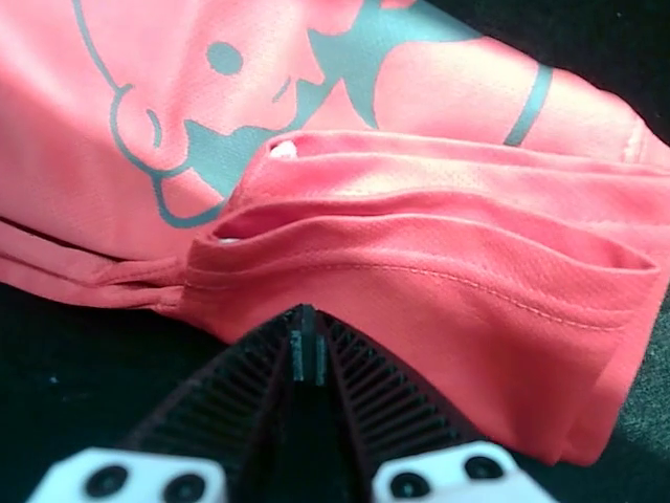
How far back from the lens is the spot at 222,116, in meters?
~0.150 m
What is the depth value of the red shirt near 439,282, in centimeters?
~13.0 cm
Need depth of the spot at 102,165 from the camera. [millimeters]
~148 mm
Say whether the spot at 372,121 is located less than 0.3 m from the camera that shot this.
yes
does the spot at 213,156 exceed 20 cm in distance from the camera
no
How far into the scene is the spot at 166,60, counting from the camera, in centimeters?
~14.9 cm
